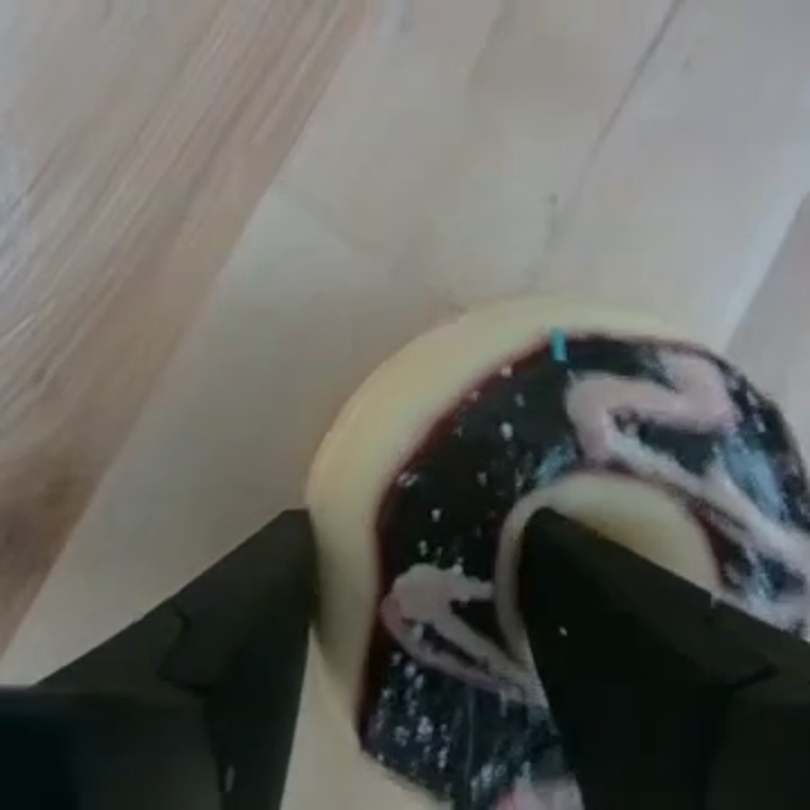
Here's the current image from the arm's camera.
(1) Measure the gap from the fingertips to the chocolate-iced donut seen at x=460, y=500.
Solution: approx. 1.9 centimetres
